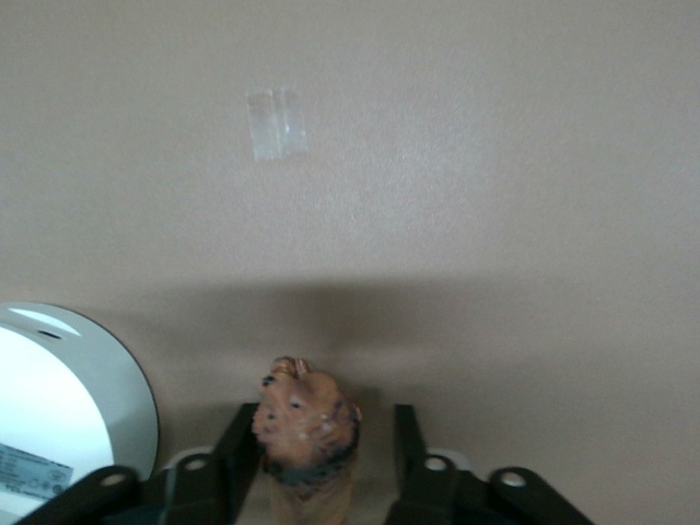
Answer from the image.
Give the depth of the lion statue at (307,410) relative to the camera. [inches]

4.8 inches

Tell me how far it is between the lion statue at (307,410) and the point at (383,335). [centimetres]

7.1 centimetres

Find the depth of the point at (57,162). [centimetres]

18.1 centimetres

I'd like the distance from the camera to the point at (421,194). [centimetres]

18.5 centimetres

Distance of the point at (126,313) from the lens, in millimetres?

186 millimetres

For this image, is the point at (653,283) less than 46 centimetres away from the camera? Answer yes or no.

Yes

